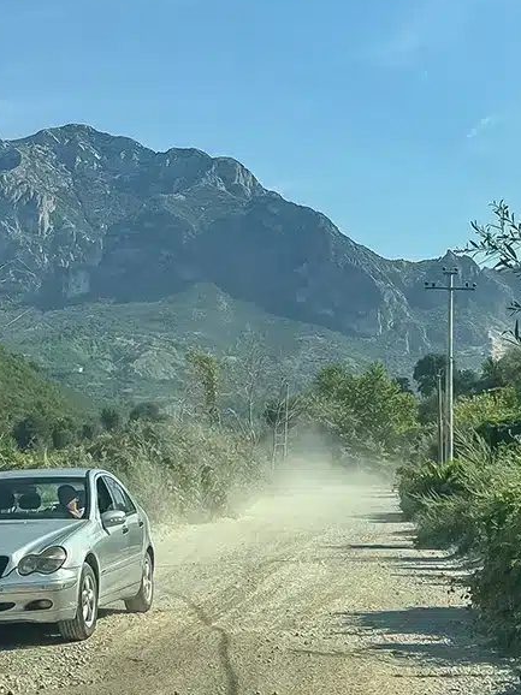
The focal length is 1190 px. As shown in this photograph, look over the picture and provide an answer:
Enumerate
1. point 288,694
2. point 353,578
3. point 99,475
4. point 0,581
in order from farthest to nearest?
1. point 353,578
2. point 99,475
3. point 0,581
4. point 288,694

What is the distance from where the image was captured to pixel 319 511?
4811 cm

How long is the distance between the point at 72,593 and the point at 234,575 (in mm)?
7558

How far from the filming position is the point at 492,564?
11896 mm

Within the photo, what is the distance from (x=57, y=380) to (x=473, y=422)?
101ft

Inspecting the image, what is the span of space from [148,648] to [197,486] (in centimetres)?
2776

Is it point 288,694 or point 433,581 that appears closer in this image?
point 288,694

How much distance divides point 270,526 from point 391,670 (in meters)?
26.7

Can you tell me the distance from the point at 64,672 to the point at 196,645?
1.67 m

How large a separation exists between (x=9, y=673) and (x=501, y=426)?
2653cm

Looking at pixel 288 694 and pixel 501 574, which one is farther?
pixel 501 574

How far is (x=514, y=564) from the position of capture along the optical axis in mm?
10735

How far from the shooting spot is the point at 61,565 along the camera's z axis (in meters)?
10.8

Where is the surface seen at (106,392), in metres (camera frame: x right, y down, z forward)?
(-9.92, 2.90, 77.15)

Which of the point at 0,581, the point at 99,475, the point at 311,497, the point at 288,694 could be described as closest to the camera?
the point at 288,694

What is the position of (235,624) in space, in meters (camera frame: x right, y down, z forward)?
(-0.26, 2.86, 12.37)

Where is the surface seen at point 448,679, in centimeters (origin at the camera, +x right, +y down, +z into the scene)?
(151, 267, 956)

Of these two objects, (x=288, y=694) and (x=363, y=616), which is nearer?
(x=288, y=694)

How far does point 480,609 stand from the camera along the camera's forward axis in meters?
12.4

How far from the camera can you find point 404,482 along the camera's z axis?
4613cm

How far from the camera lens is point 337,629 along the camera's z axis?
1221 centimetres

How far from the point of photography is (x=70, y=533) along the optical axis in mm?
11344

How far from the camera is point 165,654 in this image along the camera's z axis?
10.5 metres
